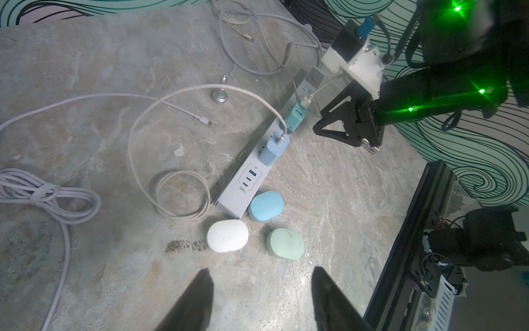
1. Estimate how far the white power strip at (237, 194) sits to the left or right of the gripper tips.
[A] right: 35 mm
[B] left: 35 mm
B
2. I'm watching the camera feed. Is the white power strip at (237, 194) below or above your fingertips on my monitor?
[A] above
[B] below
A
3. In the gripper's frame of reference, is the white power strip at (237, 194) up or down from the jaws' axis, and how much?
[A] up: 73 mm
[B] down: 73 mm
B
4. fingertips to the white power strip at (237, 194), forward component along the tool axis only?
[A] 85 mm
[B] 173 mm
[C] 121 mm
B
